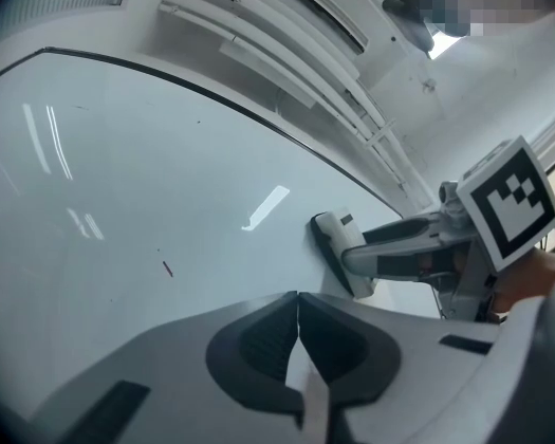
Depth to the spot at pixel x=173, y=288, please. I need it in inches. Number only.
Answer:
3.7
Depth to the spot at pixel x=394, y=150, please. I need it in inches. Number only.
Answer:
57.4
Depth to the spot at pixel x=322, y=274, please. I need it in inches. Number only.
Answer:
6.8
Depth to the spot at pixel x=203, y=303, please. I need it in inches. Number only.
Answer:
3.9
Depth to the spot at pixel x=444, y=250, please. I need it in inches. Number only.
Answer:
3.3
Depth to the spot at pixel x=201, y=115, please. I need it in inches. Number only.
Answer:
6.8
